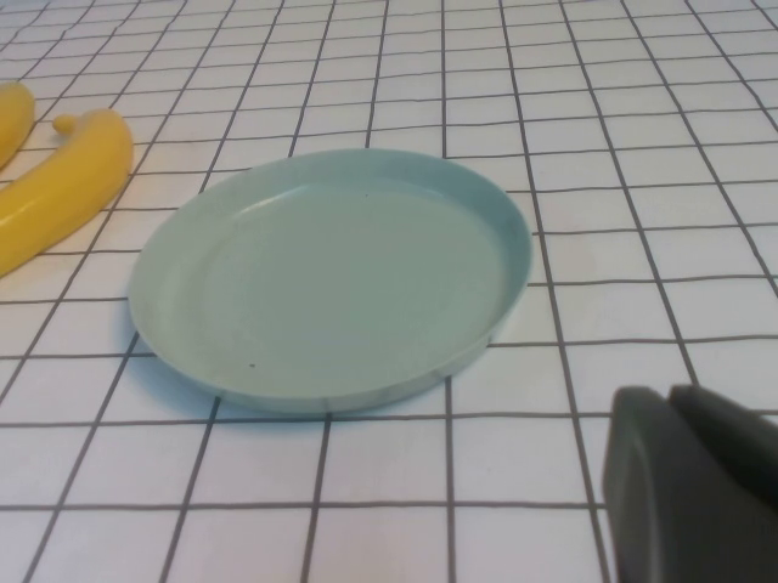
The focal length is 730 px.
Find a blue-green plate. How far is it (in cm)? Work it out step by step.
Pixel: (480, 346)
Endpoints: (133, 317), (532, 247)
Span in pixels = √((532 − 133)² + (317 − 247)²) = 405 px
Real span ≈ 18.7 cm
Distance from the camera = focal length × real span / span in pixels = 730 × 18.7 / 405 = 33.7 cm
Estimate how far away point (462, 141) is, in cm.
46.1
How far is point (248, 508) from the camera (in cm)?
27.5
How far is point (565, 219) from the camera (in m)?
0.392
